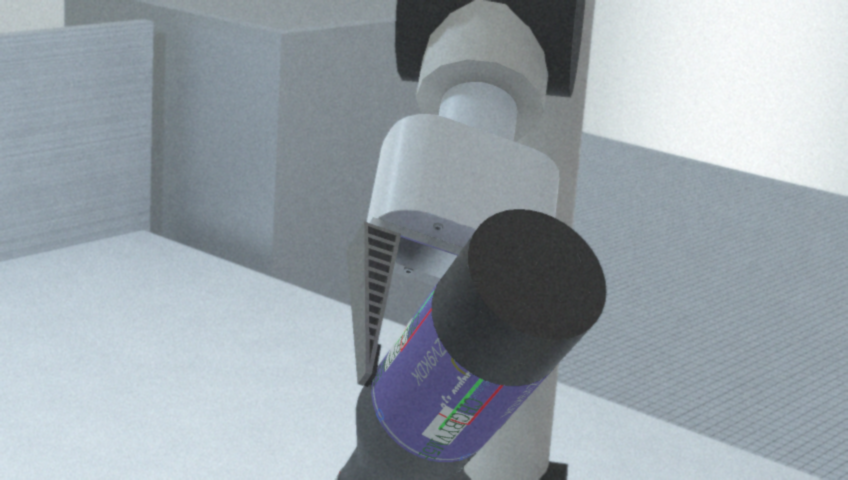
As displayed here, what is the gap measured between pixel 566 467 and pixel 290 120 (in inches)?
37.86

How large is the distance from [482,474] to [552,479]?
5.3cm

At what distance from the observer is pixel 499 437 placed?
113.4cm

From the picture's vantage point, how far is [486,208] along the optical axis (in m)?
0.738

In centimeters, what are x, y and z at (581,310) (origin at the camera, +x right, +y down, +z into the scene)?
(6.2, 2.8, 61.0)

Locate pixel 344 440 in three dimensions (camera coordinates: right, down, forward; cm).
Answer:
(-7.9, 20.0, 154.4)

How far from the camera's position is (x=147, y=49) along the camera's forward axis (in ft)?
6.865

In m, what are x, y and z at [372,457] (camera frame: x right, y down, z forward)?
(-0.023, 0.099, 0.703)

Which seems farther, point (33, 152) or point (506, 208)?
point (33, 152)

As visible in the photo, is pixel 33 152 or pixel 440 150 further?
pixel 33 152

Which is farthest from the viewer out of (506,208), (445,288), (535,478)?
(535,478)

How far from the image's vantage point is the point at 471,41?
31.18 inches

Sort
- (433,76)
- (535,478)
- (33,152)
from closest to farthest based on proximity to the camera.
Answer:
(433,76), (535,478), (33,152)

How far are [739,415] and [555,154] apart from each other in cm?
267.1

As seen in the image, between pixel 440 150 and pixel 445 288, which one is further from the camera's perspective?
pixel 440 150

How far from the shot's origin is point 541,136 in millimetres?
1068

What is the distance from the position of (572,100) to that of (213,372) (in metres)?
0.743

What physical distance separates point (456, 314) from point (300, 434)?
96.1 centimetres

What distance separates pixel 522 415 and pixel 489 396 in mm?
500

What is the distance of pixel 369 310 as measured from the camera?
71.1 cm

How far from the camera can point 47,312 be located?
183.0cm

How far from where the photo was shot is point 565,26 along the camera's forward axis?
804mm

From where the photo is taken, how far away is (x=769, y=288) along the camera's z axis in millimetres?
4558
